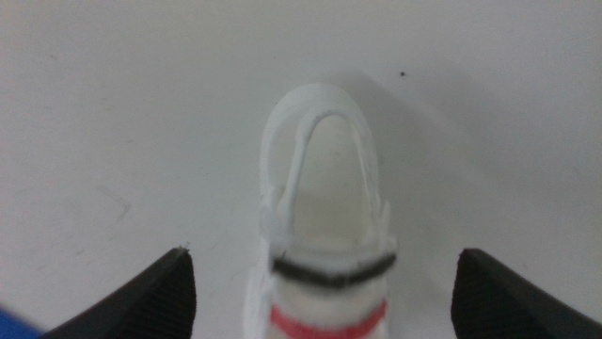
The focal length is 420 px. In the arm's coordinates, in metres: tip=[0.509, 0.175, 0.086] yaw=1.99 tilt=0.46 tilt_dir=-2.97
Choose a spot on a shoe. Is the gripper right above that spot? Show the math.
Shoe: pixel (324, 234)
Going straight down, the gripper lands at: (299, 264)
Error right in the picture ~ 0.012 m
Error up in the picture ~ 0.011 m
Picture right, in the arm's axes = (cos(yaw), sin(yaw)) = (cos(1.99), sin(1.99)) = (-0.407, 0.913)
Picture up, in the arm's axes = (-sin(yaw), cos(yaw)) = (-0.913, -0.407)
Move = error right * picture right + error up * picture up = 0.012 * (-0.407, 0.913) + 0.011 * (-0.913, -0.407) = (-0.015, 0.006) m
New position = tip + move = (0.509, 0.175) + (-0.015, 0.006) = (0.494, 0.181) m
Distance to move = sqrt((-0.015)**2 + 0.006**2) = 0.016 m
Lined up (within 0.02 m)? 0.016 < 0.02, so yes
